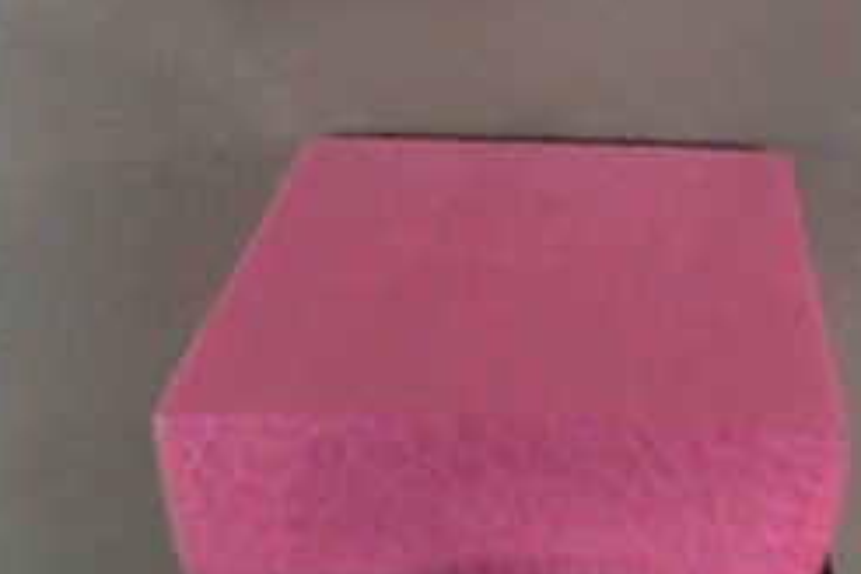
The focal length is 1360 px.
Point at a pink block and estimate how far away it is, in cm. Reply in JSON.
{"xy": [502, 435], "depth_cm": 10.8}
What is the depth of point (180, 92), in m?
0.166
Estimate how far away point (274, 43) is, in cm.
16.4
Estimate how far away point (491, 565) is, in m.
0.113
